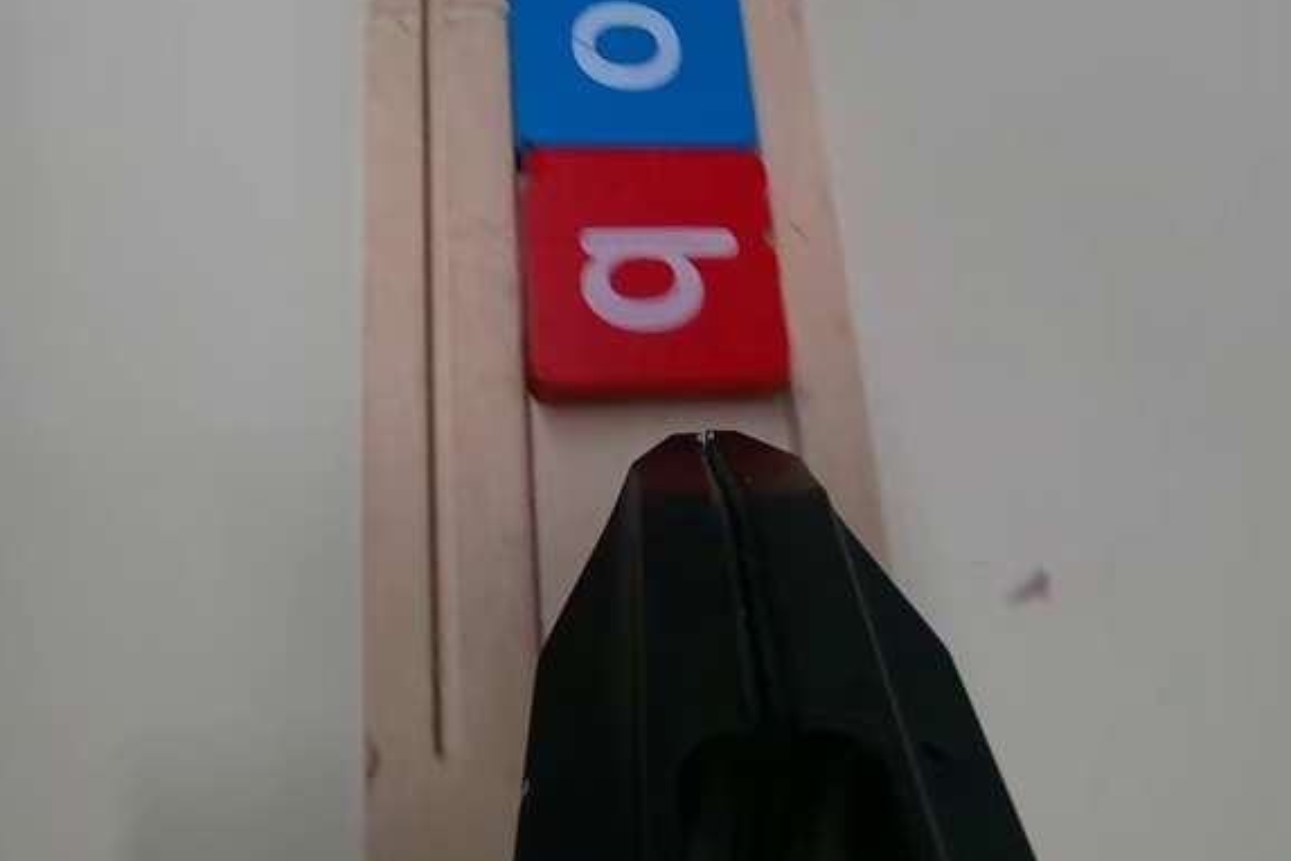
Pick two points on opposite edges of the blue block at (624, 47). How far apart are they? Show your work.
Actual size: about 3.1 cm
Endpoints: (512, 47), (744, 47)
Apparent size = 744 - 512 = 232 px
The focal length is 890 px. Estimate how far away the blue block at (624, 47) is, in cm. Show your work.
Distance from the camera = focal length * actual size / apparent size = 890 * 3.1 / 232 = 11.9 cm
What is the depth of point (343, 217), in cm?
11.5
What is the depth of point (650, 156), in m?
0.112
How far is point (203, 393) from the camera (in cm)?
10.7
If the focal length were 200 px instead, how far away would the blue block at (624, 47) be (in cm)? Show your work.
Distance from the camera = focal length * actual size / apparent size = 200 * 3.1 / 232 = 2.7 cm
